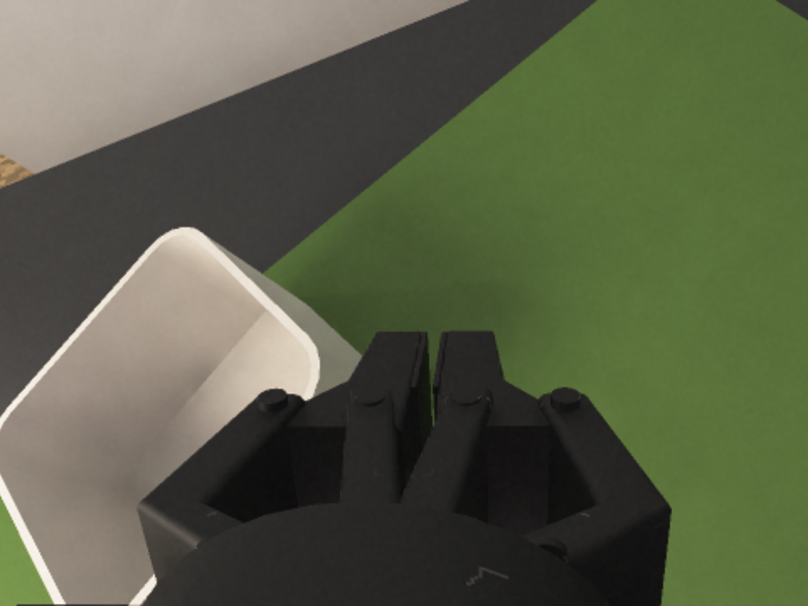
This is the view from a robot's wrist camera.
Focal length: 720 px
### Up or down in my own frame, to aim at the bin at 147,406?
Down

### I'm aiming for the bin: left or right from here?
Left

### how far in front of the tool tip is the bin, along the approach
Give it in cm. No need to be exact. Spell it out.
Eighteen centimetres

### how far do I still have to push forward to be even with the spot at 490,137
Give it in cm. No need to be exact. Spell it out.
Twenty-six centimetres

